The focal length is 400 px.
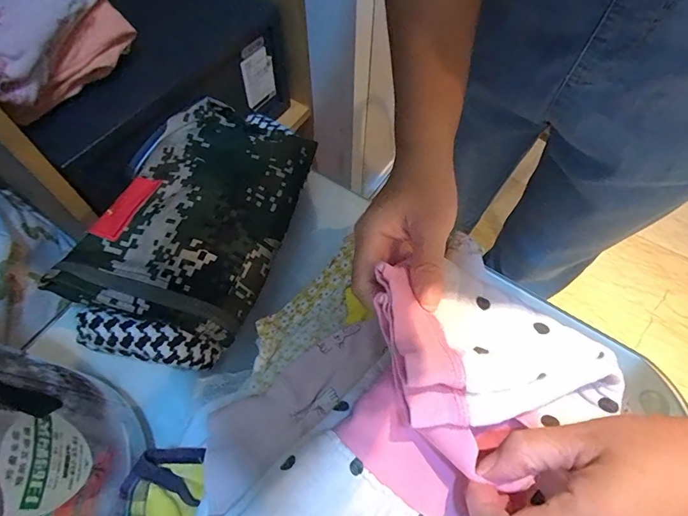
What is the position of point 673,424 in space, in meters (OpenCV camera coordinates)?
(0.156, 0.079, 0.191)

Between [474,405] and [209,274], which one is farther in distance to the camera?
[209,274]

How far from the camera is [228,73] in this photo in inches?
25.92

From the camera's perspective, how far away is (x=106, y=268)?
348mm

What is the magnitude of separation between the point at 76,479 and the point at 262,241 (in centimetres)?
22.0

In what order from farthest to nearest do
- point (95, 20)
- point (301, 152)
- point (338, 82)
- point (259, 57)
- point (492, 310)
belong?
1. point (338, 82)
2. point (259, 57)
3. point (95, 20)
4. point (301, 152)
5. point (492, 310)

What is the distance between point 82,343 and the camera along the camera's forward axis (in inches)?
15.04

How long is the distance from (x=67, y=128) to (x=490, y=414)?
583mm

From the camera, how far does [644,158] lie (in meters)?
0.38

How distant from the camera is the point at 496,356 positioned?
230 mm

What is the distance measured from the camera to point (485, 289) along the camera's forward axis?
0.27 meters

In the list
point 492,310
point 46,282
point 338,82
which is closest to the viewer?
point 492,310

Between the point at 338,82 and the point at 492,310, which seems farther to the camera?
the point at 338,82

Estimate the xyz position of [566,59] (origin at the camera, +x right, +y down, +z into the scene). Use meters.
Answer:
(0.201, -0.180, 0.364)

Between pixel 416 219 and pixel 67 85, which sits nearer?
pixel 416 219

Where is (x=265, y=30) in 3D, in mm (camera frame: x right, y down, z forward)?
(-135, -389, 689)

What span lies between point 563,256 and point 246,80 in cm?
57.6

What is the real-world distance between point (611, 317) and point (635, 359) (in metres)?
0.76

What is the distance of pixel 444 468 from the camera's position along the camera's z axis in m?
0.23

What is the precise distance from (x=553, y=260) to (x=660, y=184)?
0.575 feet

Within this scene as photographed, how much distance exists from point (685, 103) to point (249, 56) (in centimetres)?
58.8

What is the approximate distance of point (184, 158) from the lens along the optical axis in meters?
0.42

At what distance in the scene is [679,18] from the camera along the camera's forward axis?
11.20 inches
